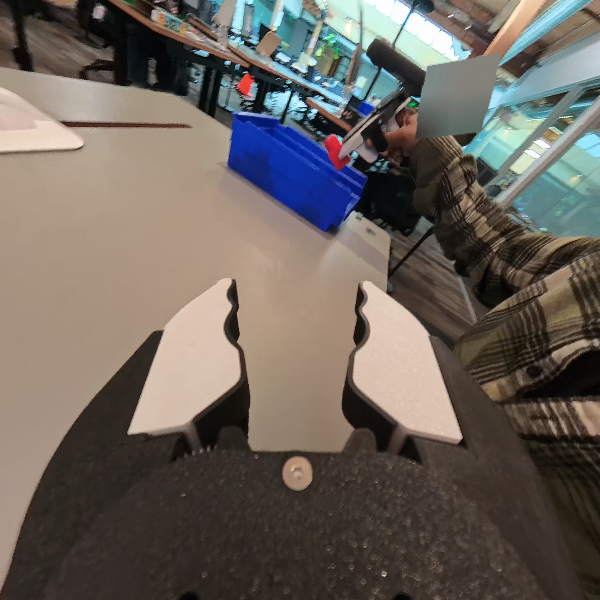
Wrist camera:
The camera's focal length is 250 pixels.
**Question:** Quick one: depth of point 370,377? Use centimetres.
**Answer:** Approx. 7.4 centimetres

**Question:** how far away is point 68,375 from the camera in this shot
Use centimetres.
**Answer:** Approx. 18.1 centimetres

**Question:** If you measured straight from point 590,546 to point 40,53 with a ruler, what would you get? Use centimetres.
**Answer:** Approx. 402.6 centimetres

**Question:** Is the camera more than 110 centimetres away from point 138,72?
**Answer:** Yes

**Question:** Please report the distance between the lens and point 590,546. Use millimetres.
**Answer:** Approx. 169 millimetres

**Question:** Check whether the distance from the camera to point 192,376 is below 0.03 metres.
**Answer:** No

